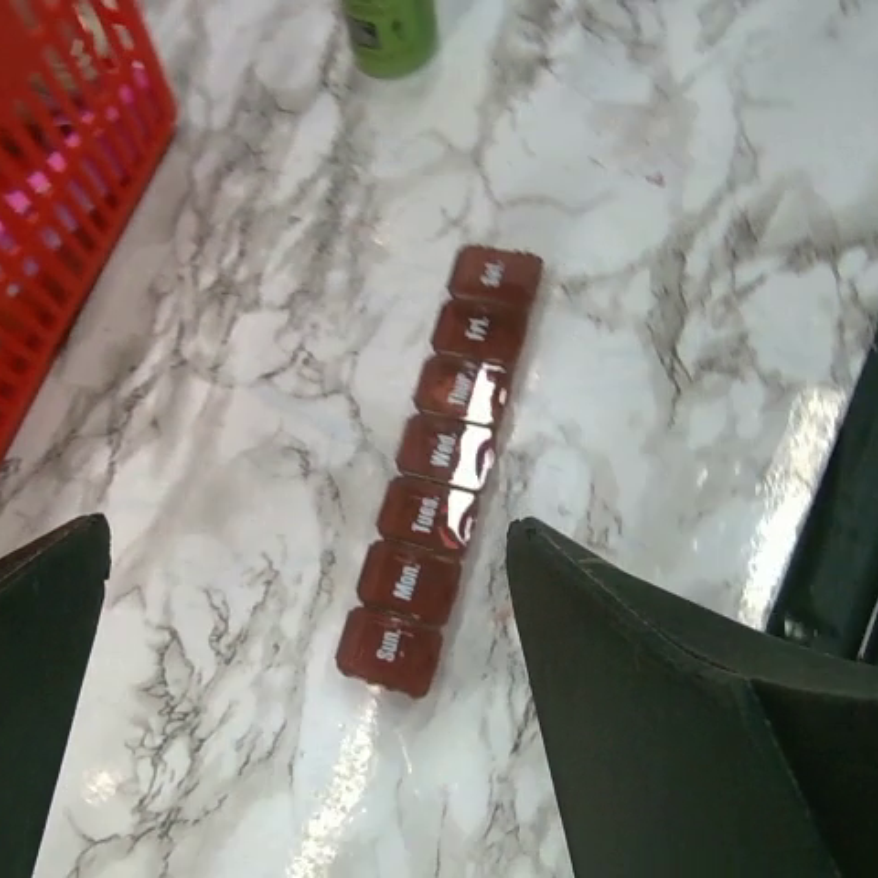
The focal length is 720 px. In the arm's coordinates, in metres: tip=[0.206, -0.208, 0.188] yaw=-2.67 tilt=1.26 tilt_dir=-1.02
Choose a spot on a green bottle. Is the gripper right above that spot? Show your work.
Green bottle: pixel (394, 32)
Spot straight below the gripper: (416, 628)
Gap right in the image ≈ 0.007 m, ignoring height (the point only appears left of the landing spot because of the viewpoint)
Gap up in the image ≈ 0.302 m
Image right, in the arm's axes = (cos(yaw), sin(yaw)) = (cos(-2.67), sin(-2.67)) = (-0.891, -0.454)
Image up, in the arm's axes = (-sin(yaw), cos(yaw)) = (0.454, -0.891)
Move = gap right × image right + gap up × image up = 0.007 × (-0.891, -0.454) + 0.302 × (0.454, -0.891) = (0.131, -0.272) m
New position = tip + move = (0.206, -0.208) + (0.131, -0.272) = (0.337, -0.480) m
Length of the move = √(0.131² + (-0.272)²) = 0.302 m
Lined up (within 0.02 m)? 0.302 ≥ 0.02, so no
